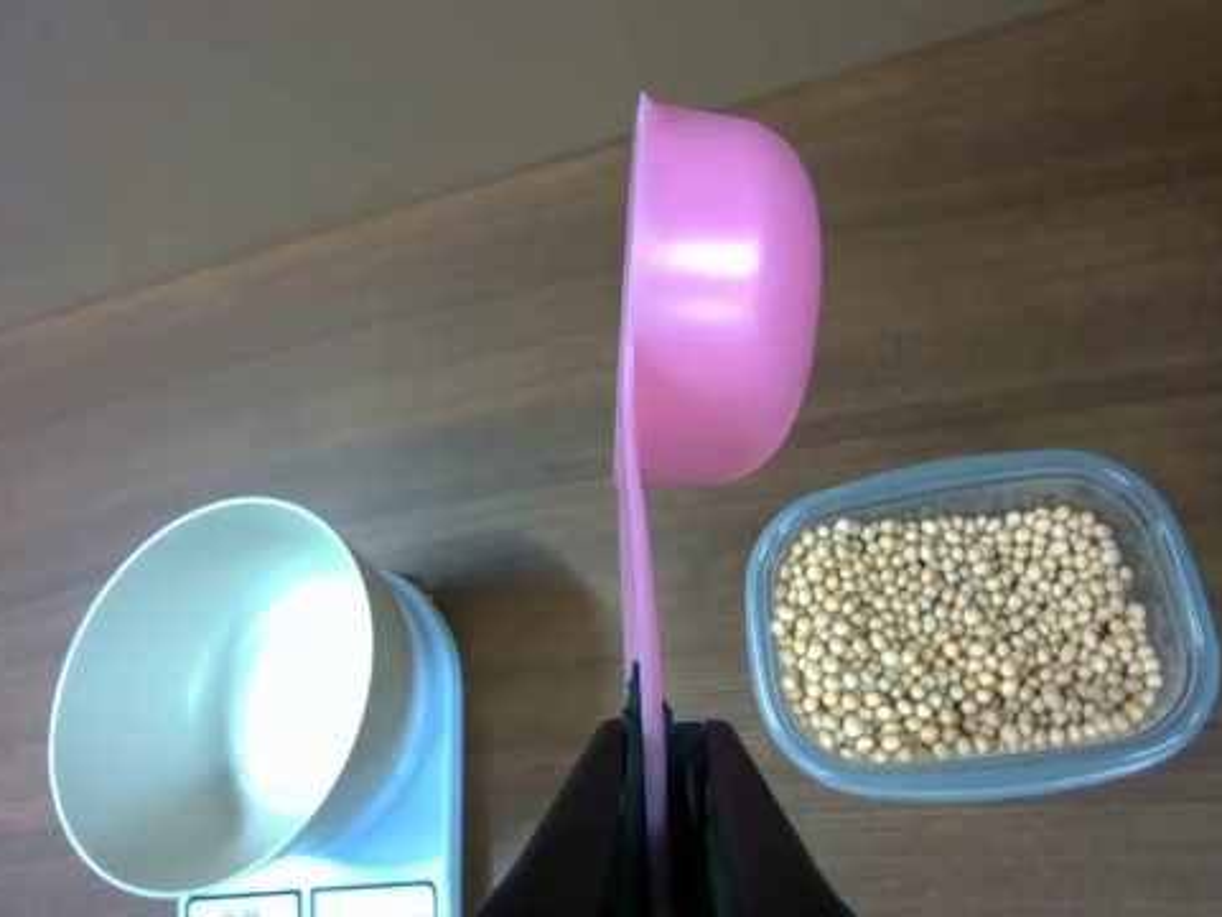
**Question:** Turning the camera which way, right or left, would fail to move the bowl near (1001, 482) toward the centre of the frame?
**Answer:** Left

**Question:** Which vertical edge of the picture, left or right, is nearest to the scale near (385, 869)?
**Answer:** Left

